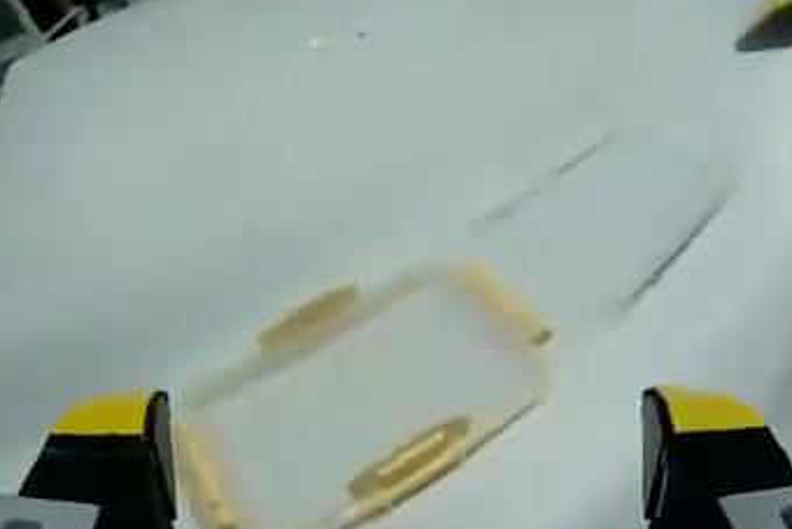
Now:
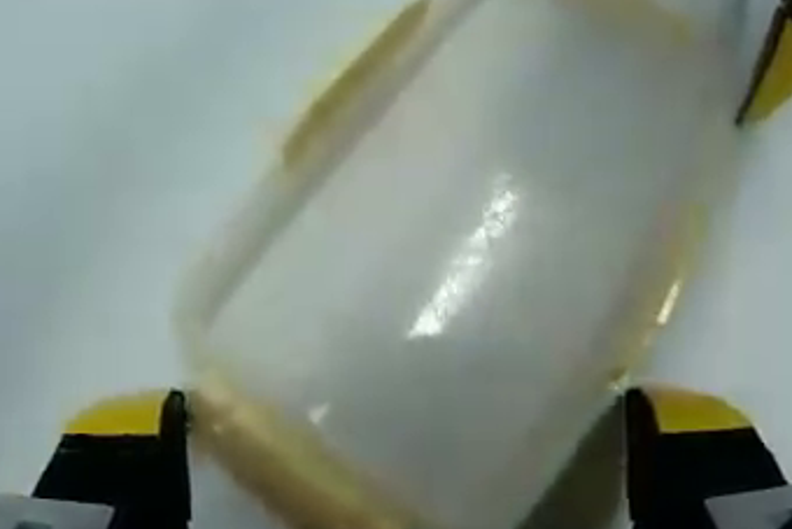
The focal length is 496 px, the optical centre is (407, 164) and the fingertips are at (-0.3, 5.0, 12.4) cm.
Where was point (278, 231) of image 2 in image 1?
[248, 382]
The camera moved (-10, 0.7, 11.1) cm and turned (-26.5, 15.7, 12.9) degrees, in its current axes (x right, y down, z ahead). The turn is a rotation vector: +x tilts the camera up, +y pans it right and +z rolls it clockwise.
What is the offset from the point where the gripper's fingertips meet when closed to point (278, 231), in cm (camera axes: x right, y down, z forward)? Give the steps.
In image 1: (248, 382)
Lens distortion: large, but it mostly cancels out here
With the camera's turn undone = (248, 382) rotated by (26.5, -15.7, -12.9) degrees = (137, 196)
Shift in x = 137 - 278 = -141 px
Pixels from centre = 137 - 407 = -270 px
Depth = (focal length × move right - pixels from centre × move ahead) / shift = (496 × (-10) - (-270) × 11.1) / (-141) = (-4960 - (-2997)) / (-141) = -1963 / (-141) = 13.9 cm
Right of the camera = (x - centre x) × depth / focal length = (278 - 407) × 13.9 / 496 = -3.6 cm
Down from the camera = (y - centre y) × depth / focal length = (231 - 164) × 13.9 / 496 = 1.9 cm
Offset = (right, down, depth) - fingertips = (-3.6, 1.9, 13.9) - (-0.3, 5.0, 12.4) = (-3.3, -3.1, 1.5) cm
Between the fingers? no
